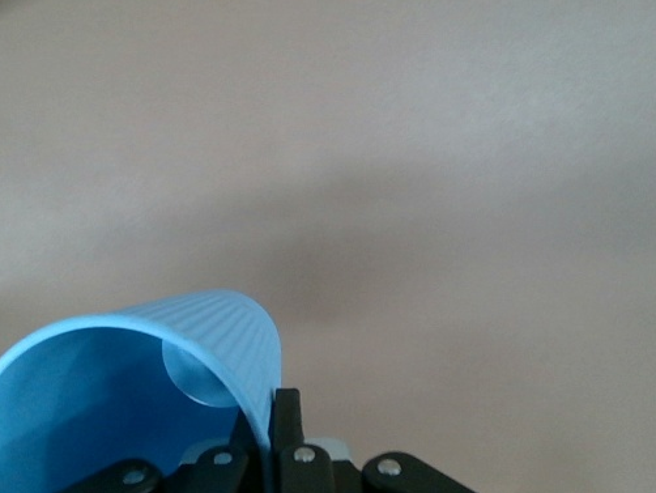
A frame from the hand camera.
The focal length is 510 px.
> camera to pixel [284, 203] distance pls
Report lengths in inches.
~18.4 inches
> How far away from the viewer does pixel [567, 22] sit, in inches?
~15.9 inches
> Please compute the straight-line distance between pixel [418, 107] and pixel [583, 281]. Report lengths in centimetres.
~20.4 centimetres
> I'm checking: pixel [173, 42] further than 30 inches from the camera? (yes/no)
No
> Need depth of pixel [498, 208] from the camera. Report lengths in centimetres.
~43.9 centimetres
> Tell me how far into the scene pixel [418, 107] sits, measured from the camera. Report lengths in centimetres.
~43.4 centimetres
